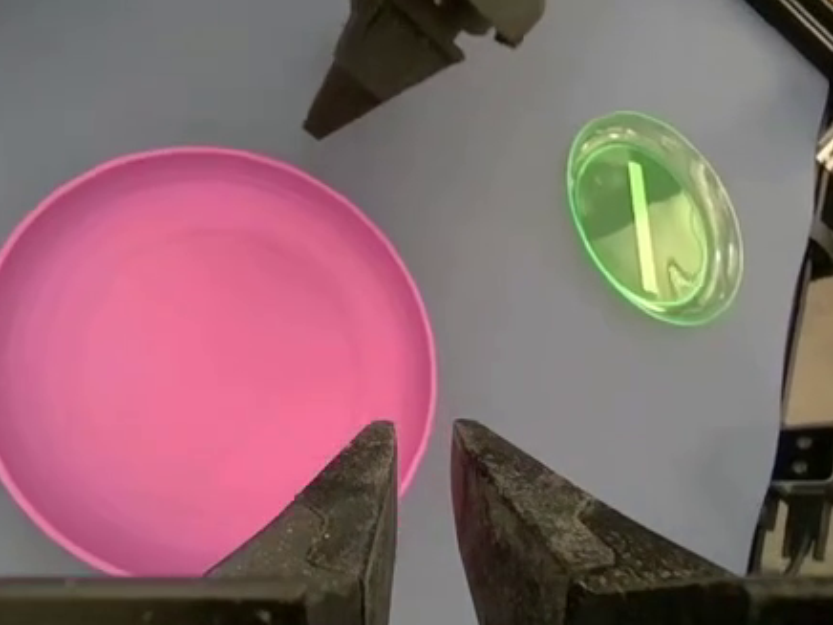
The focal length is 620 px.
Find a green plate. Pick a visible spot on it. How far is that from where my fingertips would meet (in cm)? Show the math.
Where the fingertips would meet: pixel (433, 455), depth: about 11.0 cm
Green plate: pixel (652, 215), depth: about 42.1 cm
Forward = object depth - fingertip depth = 42.1 - 11.0 = 31.1 cm
Right of the fingertips: about 17.9 cm
Down from the fingertips: about -10.9 cm
Distance = sqrt(forward^2 + right^2 + down^2) = sqrt(31.1^2 + 17.9^2 + (-10.9)^2) = 37.5 cm
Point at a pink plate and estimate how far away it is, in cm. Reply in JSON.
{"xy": [203, 339], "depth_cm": 27.0}
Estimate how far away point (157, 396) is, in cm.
25.6
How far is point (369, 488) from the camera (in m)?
0.077
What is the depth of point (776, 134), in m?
0.520
